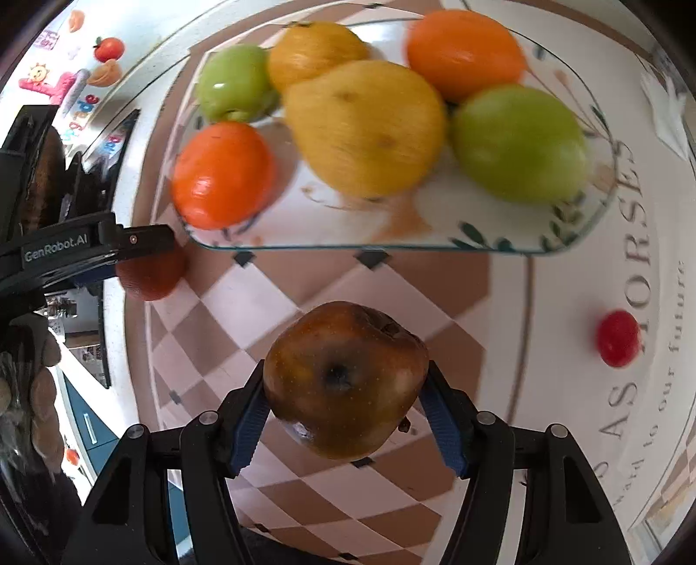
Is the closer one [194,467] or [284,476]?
[194,467]

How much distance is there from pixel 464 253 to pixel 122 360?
0.349 m

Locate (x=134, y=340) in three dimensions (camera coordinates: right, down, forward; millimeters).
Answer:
(-218, 47, 211)

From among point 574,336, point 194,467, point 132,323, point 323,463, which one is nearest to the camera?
point 194,467

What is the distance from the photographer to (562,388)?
0.349ft

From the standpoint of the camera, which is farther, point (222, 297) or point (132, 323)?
point (132, 323)

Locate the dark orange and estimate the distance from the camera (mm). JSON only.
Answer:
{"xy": [150, 278], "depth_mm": 146}

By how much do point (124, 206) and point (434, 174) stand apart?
32.4 cm

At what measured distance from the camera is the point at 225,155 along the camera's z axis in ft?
0.334

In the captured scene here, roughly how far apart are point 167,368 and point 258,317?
0.120 metres

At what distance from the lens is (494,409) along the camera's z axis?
0.119 m

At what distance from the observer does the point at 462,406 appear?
76 mm

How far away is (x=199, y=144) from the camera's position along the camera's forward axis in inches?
4.05

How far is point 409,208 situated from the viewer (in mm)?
120

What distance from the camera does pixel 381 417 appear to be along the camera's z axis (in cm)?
7.9

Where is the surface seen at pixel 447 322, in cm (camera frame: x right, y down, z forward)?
(5.0, 1.4, 12.8)

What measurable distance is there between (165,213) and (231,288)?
0.112 metres

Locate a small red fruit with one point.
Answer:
(618, 338)

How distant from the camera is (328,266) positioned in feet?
0.478

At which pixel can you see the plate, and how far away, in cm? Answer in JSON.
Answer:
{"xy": [348, 226], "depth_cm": 12.2}
